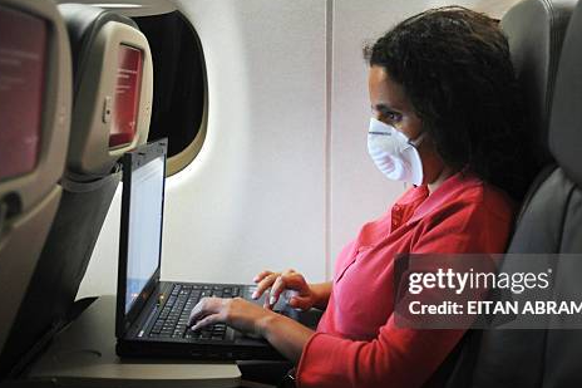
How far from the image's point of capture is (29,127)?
0.89 m

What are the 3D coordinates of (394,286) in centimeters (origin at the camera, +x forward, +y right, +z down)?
(140, 21, 19)

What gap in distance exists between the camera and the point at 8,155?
832 millimetres

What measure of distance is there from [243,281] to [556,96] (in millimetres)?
1517

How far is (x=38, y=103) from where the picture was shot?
0.90m

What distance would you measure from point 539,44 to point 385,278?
21.3 inches

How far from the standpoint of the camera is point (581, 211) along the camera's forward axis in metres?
1.11

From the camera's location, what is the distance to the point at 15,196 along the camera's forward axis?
87 centimetres

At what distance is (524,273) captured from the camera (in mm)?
1237

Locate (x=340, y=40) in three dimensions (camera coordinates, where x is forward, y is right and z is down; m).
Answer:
(2.26, 0.16, -0.50)

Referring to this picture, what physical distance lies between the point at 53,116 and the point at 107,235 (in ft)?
5.06

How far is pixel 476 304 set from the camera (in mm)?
1287

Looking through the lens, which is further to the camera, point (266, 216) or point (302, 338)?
point (266, 216)

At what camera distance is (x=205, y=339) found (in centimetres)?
149

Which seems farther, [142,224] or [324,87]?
[324,87]

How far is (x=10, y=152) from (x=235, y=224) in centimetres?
159

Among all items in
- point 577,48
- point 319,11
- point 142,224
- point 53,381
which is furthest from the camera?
point 319,11

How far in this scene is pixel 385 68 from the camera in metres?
1.46

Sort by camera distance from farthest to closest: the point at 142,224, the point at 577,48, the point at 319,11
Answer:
the point at 319,11, the point at 142,224, the point at 577,48

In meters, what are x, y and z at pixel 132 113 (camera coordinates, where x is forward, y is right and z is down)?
(1.58, -0.36, -0.18)

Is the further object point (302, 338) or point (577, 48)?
point (302, 338)

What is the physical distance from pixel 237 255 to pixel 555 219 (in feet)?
4.67

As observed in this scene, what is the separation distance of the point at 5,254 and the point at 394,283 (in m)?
0.76
